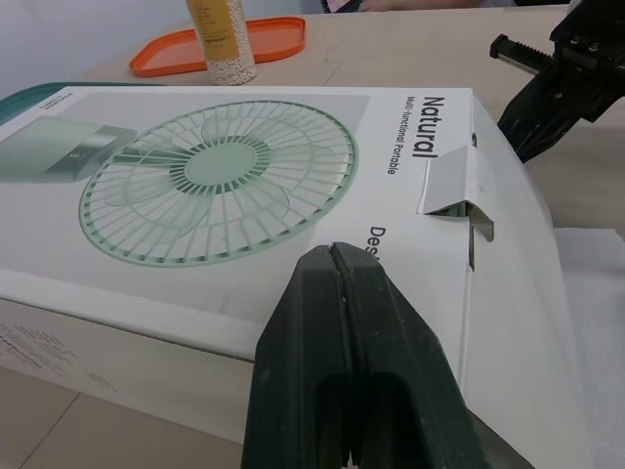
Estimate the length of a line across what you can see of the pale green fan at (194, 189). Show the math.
Actual size ≈ 11.3 cm
Edge pixels: (81, 221), (356, 145)
Size in pixels = √((356 − 81)² + (221 − 145)²) = 285 px
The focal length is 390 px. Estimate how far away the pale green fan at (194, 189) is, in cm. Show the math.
Depth = focal length × actual size ÷ size in pixels = 390 × 11.3 ÷ 285 = 15.5 cm
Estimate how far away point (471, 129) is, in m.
0.165
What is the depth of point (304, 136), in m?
0.172
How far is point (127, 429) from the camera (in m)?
0.170
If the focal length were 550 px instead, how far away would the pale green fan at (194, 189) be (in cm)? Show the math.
Depth = focal length × actual size ÷ size in pixels = 550 × 11.3 ÷ 285 = 21.8 cm
